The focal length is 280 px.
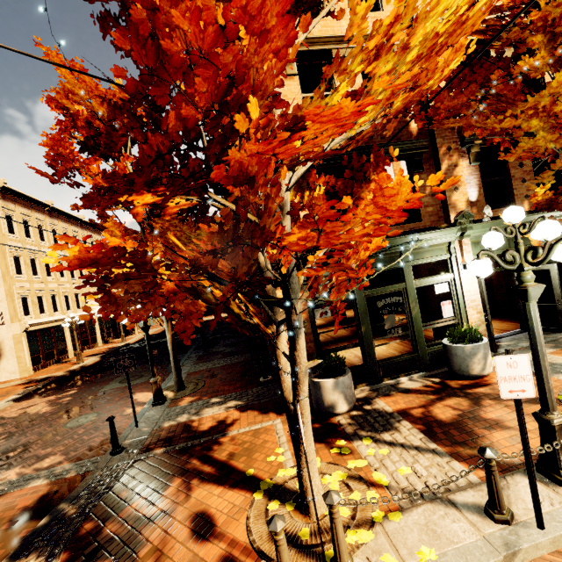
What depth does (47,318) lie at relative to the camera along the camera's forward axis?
2205cm

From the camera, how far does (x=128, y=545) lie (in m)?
4.12

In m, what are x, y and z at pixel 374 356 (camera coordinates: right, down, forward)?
(2.52, 2.05, 7.57)

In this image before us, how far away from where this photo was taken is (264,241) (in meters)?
1.76

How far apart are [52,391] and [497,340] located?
19.8m

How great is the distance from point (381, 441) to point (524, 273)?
3.70 m

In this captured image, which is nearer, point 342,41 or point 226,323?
point 226,323

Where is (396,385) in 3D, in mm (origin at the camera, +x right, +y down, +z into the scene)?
(3066, 2763, 7461)

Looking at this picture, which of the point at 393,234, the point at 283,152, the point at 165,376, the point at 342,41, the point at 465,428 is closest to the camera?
the point at 283,152

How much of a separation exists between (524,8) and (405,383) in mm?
7332

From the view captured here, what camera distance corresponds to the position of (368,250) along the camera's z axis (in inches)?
110

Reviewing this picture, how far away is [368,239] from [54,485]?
8.31m

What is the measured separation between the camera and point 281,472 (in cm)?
487

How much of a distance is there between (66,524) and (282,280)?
600 centimetres

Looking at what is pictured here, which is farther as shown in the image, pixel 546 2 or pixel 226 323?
pixel 546 2

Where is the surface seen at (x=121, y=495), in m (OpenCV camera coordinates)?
(-2.92, 3.93, 5.14)

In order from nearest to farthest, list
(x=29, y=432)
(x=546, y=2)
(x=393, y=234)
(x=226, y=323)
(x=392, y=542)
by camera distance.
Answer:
(x=393, y=234), (x=226, y=323), (x=392, y=542), (x=546, y=2), (x=29, y=432)

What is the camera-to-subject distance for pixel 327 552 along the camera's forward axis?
334 centimetres

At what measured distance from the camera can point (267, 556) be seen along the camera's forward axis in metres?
3.44

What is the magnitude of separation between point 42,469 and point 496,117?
12.5 m

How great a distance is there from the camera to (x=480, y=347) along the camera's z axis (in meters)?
6.88

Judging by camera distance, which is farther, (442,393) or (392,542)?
(442,393)

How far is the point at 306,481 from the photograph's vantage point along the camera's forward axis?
3883 millimetres
